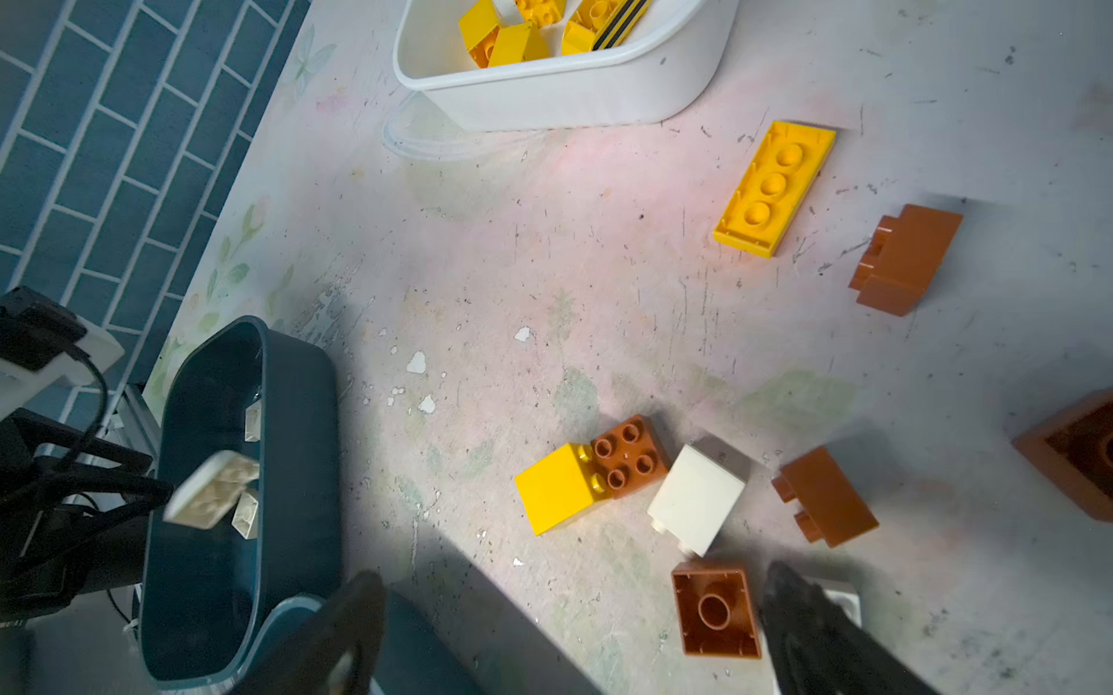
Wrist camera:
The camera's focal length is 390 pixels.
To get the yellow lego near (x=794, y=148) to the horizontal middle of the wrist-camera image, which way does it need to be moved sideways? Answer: left
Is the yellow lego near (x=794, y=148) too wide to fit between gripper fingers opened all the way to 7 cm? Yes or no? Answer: no
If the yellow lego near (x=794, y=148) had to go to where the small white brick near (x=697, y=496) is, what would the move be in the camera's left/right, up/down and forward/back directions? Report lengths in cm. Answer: 5.5 to the left, 16.5 down and 1.4 back
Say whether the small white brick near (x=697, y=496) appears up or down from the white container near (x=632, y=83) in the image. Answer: down
